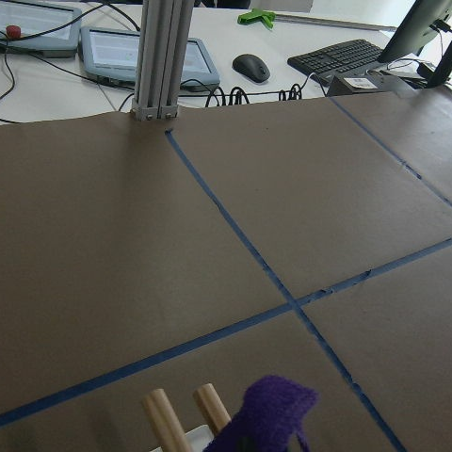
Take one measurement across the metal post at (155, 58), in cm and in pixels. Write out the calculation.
Real size ≈ 6.5 cm
Edge pixels: (138, 57), (183, 62)
Size in pixels = √((183 − 138)² + (62 − 57)²) = 45 px
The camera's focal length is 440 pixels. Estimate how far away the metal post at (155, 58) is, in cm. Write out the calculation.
Depth = focal length × real size / size in pixels = 440 × 6.5 / 45 = 63.6 cm
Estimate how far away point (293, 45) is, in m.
1.352
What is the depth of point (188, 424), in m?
0.382
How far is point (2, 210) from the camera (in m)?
0.497
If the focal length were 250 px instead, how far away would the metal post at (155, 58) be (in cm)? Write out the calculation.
Depth = focal length × real size / size in pixels = 250 × 6.5 / 45 = 36.1 cm
